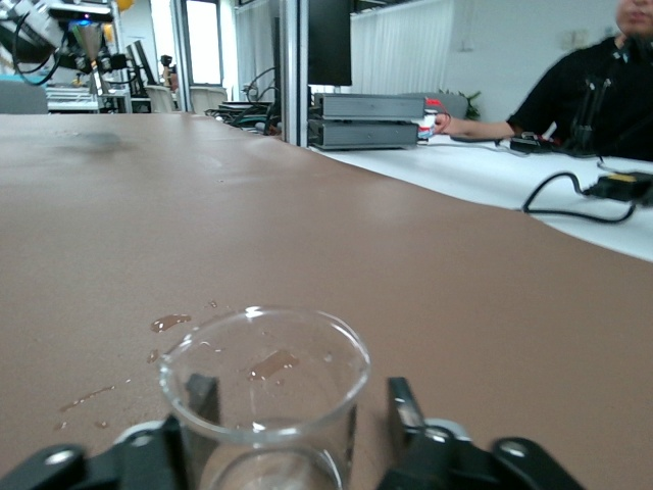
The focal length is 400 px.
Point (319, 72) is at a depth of 119.6 centimeters.
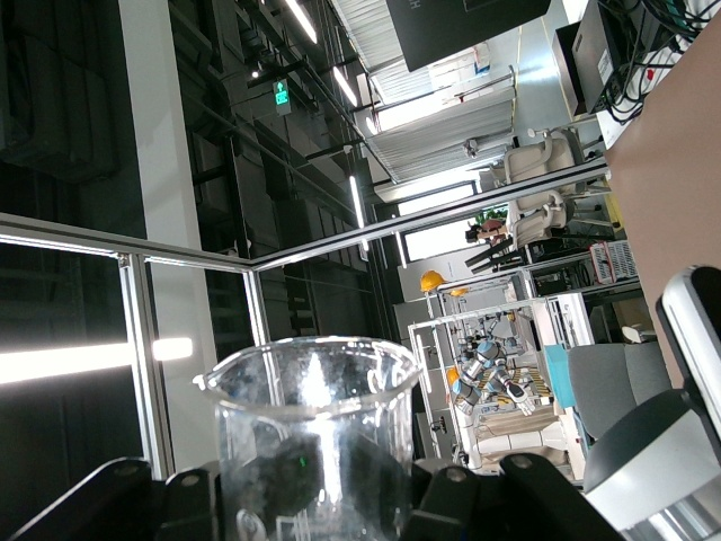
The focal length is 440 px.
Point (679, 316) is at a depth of 17.4 centimeters.
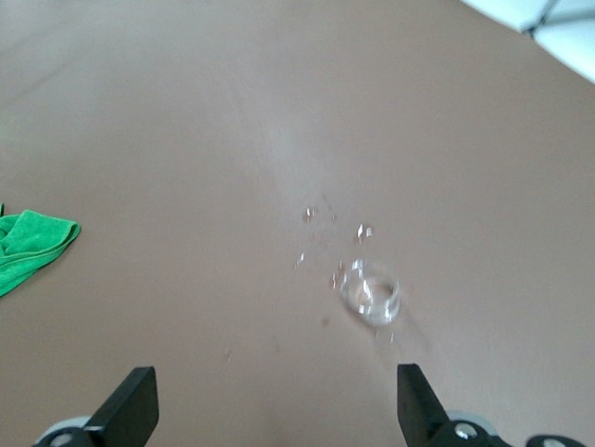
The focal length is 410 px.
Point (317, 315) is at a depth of 43.2 centimeters.
